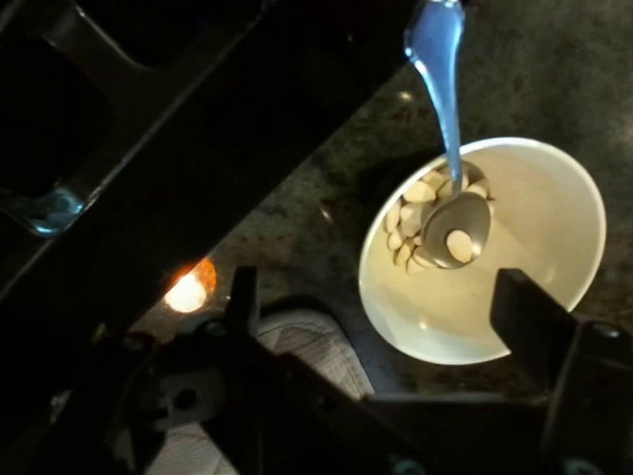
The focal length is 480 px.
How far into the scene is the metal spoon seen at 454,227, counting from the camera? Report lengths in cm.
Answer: 27.7 centimetres, roughly.
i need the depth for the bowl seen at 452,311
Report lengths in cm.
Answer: Estimated at 28.9 centimetres.
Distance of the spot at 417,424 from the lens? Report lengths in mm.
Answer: I'd say 90 millimetres.
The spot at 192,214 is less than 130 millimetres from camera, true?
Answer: No
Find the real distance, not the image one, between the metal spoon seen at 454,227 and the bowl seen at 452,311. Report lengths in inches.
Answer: Roughly 2.0 inches in a straight line.
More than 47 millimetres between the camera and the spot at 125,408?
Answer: Yes
